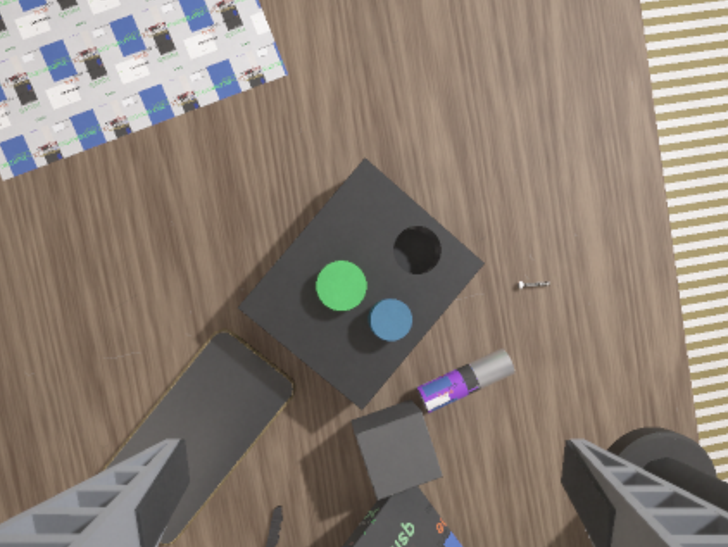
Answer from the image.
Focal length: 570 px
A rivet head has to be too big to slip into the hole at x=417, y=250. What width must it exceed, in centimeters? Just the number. 3.3
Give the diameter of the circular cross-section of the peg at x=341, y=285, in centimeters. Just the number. 3.2
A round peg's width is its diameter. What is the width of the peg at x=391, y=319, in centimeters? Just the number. 2.7
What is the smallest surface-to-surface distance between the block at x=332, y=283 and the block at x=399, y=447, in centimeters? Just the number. 1.3
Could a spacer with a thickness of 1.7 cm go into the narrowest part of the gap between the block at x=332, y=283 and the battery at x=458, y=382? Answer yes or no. yes
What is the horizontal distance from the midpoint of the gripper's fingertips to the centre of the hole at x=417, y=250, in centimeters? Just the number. 9.3
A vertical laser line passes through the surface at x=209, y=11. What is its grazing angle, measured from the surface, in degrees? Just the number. 90
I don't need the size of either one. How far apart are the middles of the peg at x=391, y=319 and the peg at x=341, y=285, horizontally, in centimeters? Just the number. 3.8
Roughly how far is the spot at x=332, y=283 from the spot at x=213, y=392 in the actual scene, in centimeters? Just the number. 12.1
